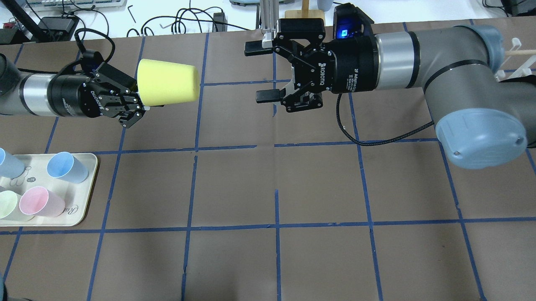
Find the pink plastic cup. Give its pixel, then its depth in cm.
(34, 200), 80.5 cm
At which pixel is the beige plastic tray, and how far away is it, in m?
(54, 189), 0.865 m
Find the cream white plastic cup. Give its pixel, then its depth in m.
(10, 208), 0.773 m
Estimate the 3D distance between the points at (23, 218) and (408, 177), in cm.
107.5
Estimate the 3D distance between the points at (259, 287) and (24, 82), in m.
0.64
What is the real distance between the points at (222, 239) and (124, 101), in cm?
43.9
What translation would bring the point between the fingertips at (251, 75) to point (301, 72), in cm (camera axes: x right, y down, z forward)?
7.0, 0.1, -1.9
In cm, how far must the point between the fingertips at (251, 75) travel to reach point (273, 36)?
7.6
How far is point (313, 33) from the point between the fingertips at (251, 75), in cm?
11.2
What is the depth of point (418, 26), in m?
1.04
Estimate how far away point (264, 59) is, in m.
1.03
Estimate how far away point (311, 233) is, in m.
0.77
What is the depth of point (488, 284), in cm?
70.3
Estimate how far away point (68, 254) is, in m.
0.78
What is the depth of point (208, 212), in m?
0.81
